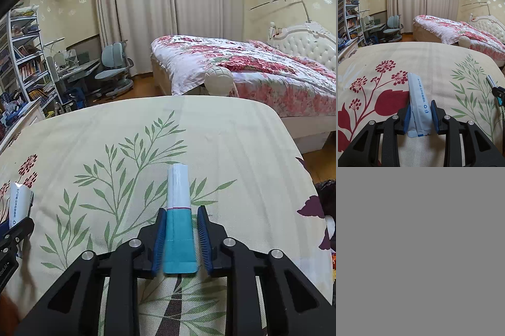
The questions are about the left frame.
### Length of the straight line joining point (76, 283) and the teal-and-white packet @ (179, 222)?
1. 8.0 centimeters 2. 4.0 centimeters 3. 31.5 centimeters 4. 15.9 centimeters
1

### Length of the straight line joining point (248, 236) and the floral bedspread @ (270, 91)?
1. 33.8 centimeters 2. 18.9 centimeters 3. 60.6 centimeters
3

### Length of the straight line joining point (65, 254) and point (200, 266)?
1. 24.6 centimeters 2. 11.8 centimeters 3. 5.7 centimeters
2

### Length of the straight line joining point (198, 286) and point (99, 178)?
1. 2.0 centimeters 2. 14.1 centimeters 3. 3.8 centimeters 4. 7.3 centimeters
2

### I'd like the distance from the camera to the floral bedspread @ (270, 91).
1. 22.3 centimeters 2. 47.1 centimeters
2

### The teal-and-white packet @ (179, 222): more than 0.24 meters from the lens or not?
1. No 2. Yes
1

